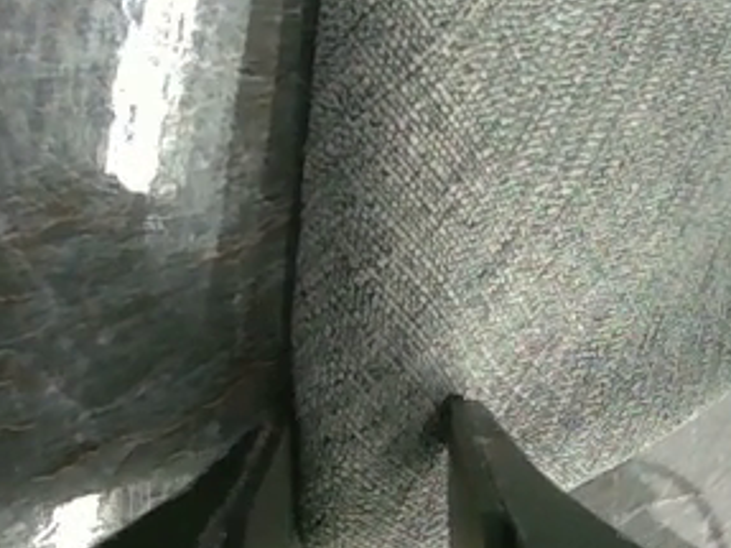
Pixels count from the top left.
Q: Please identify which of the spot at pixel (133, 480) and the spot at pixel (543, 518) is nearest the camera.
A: spot at pixel (543, 518)
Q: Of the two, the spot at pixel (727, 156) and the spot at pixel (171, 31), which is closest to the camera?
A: spot at pixel (171, 31)
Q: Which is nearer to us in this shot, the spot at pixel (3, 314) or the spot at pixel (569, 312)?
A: spot at pixel (3, 314)
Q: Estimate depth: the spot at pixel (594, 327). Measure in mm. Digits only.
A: 173
